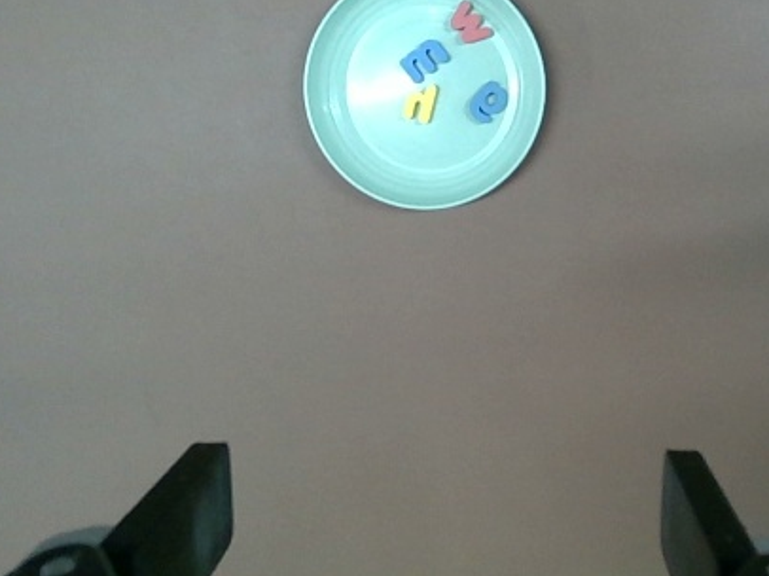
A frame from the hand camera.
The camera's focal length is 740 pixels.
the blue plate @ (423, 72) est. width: 7.9 in
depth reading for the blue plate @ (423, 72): 24.6 in
